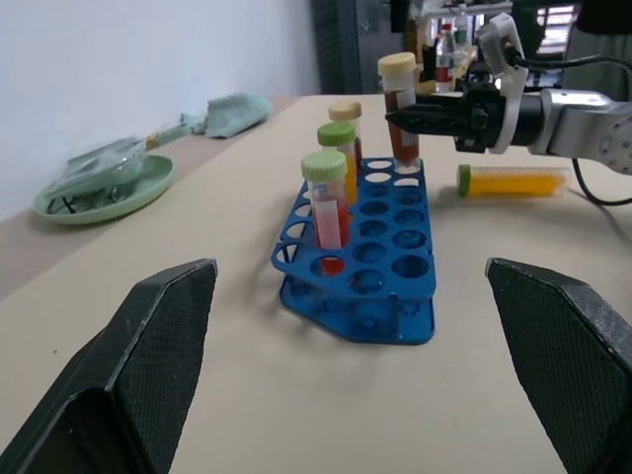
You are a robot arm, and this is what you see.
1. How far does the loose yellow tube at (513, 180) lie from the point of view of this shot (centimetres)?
about 42.6 centimetres
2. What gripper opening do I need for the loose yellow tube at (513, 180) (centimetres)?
about 3.4 centimetres
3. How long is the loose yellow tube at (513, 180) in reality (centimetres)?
about 11.4 centimetres
